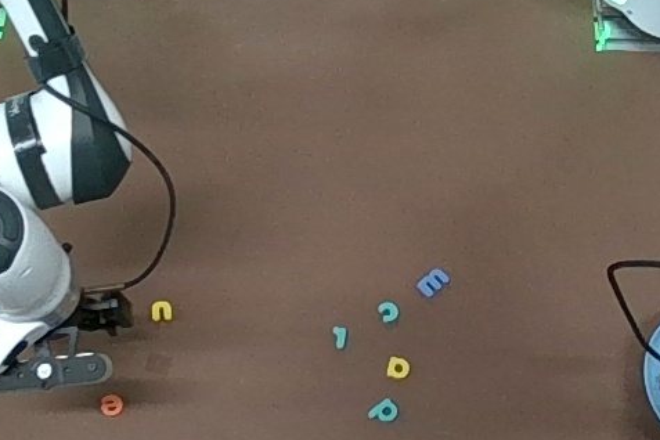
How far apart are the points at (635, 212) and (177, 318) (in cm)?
60.6
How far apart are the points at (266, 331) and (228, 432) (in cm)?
13.6
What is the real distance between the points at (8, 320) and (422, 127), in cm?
64.9
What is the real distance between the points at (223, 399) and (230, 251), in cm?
19.7
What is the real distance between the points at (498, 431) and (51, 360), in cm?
53.3
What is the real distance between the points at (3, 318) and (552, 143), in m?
0.77
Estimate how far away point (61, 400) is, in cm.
109.4
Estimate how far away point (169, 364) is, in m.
1.10
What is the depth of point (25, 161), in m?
0.75
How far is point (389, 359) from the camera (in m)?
1.11
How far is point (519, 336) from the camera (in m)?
1.12
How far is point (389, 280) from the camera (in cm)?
114.6
